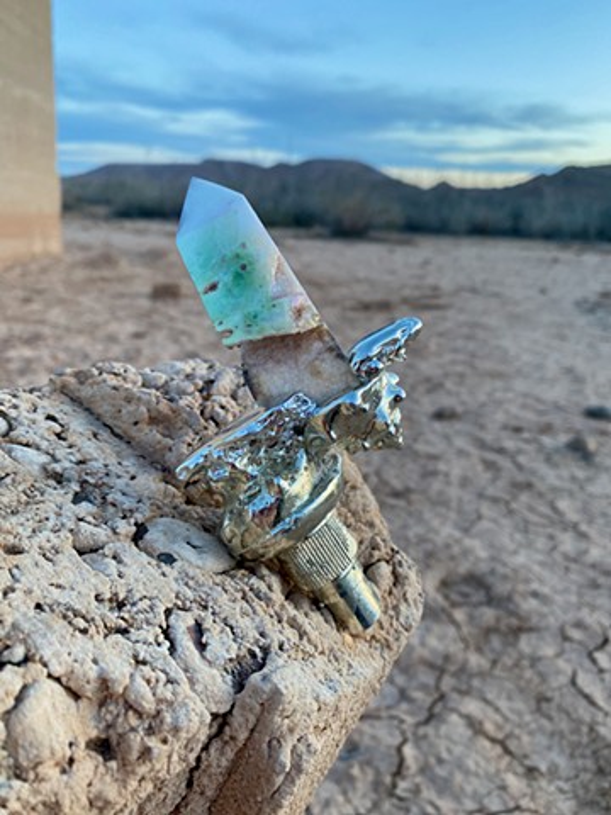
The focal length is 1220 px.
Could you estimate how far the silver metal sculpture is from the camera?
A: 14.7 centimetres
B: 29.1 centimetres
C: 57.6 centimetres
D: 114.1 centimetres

B

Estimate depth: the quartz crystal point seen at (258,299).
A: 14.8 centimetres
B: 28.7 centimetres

B

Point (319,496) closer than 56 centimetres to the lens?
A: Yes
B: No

A

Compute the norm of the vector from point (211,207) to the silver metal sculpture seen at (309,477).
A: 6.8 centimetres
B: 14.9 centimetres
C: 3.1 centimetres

A

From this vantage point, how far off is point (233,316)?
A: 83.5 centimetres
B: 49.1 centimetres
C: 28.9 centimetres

C

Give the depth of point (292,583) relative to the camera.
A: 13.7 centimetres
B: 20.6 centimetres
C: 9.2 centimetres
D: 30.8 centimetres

D

